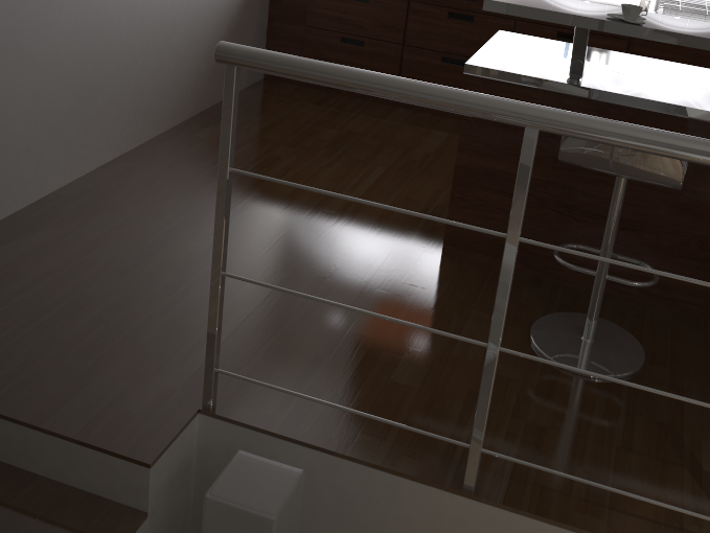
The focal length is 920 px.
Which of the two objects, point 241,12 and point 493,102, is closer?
point 493,102

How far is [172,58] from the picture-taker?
4.40 meters

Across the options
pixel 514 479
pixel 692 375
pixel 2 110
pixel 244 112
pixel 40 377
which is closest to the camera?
pixel 514 479

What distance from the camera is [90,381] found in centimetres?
274

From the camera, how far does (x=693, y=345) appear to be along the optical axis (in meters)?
3.25

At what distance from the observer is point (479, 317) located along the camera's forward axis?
129 inches

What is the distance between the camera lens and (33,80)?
11.4ft

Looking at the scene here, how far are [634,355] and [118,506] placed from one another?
167cm

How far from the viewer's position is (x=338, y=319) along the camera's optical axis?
3.17 metres

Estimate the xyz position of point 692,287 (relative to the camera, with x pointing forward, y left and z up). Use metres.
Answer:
(3.38, -1.24, -0.08)

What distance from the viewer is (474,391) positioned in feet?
9.46

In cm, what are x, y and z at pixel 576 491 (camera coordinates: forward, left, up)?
(253, -59, -58)

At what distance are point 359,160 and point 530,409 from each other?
196 centimetres

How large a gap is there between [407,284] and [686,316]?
1042mm

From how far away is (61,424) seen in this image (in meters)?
2.57

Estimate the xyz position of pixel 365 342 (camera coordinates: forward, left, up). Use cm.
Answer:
(306, -4, -24)

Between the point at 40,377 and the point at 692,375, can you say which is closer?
the point at 40,377

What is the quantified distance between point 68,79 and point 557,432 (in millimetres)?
2320

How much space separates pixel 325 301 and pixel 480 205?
50.2 inches

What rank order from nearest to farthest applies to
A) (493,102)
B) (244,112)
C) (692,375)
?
(493,102) → (692,375) → (244,112)

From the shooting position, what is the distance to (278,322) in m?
3.11

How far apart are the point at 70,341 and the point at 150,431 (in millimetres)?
498

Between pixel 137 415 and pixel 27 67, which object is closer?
pixel 137 415
